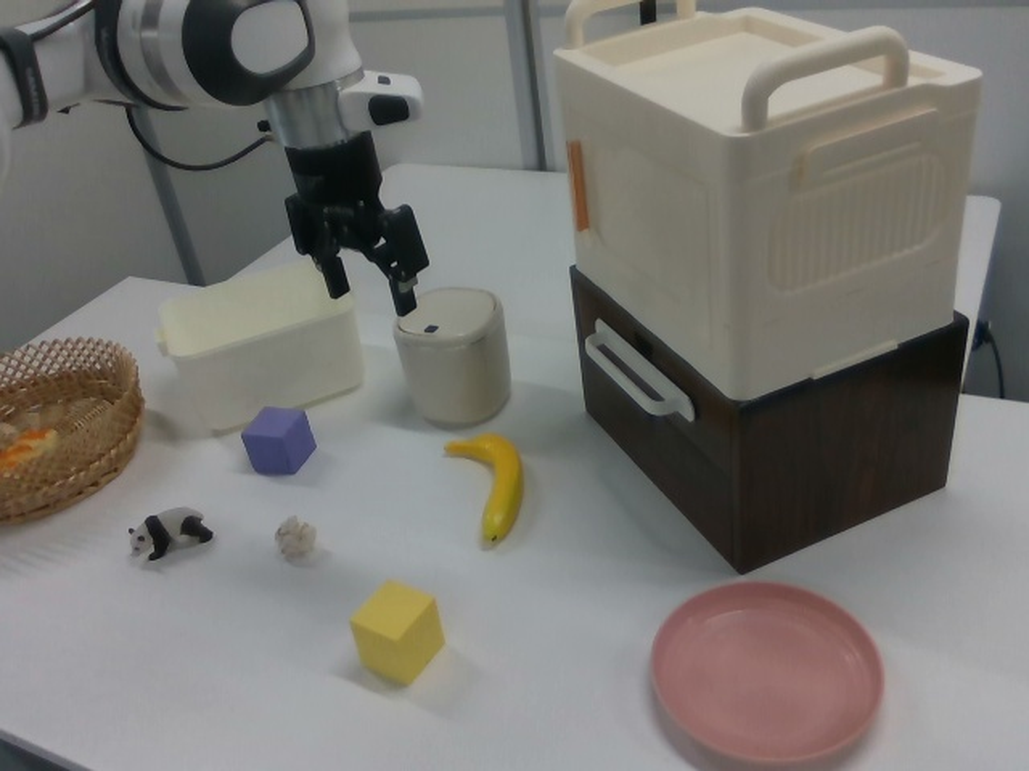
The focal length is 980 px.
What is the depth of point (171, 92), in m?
0.715
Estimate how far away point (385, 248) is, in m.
0.866
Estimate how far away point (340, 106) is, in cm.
78.8
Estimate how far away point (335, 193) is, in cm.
82.8
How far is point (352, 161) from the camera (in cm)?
82.2
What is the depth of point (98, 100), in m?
0.750
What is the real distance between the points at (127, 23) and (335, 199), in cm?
20.7
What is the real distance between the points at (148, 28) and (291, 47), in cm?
9.9
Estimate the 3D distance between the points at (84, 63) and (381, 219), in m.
0.252
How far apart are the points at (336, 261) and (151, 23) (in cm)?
29.6
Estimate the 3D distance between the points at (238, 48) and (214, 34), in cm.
1.9
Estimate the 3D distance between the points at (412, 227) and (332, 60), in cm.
15.1
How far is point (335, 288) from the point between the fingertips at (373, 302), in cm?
4.5
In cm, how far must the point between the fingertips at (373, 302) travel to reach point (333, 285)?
4.6
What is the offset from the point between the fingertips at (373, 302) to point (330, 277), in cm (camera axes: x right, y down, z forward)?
-4.3, -2.5, 0.8
